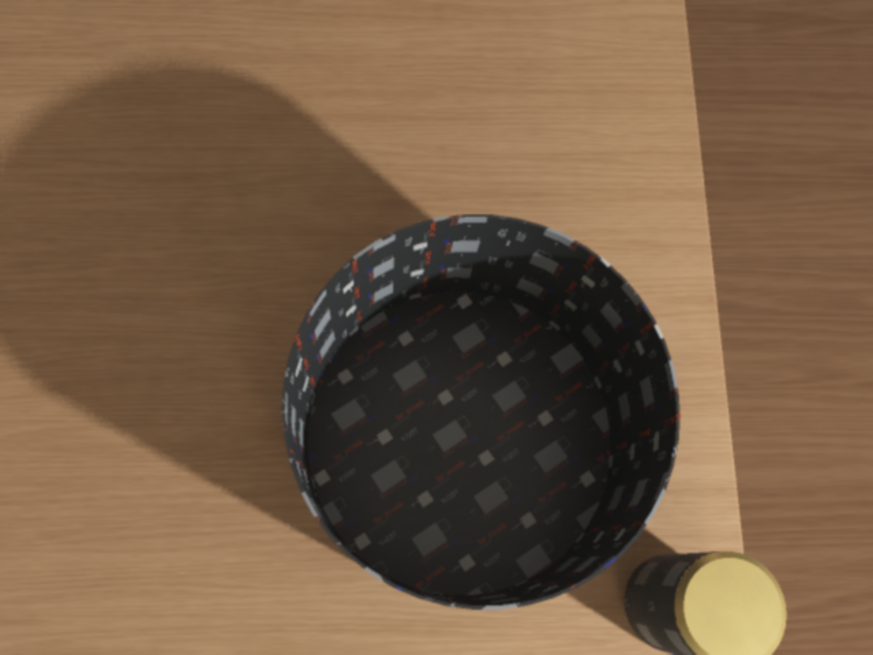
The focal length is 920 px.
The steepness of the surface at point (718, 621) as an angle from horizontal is 0 deg.
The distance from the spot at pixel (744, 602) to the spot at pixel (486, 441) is 8.2 in.
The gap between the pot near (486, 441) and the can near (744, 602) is 1.6 in.
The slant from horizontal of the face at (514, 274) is 89 deg.
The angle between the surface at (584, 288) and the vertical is 0 deg.
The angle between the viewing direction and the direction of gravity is 15 deg.
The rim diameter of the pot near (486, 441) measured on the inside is 8.8 in.
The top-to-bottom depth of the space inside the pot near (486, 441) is 5.8 in.
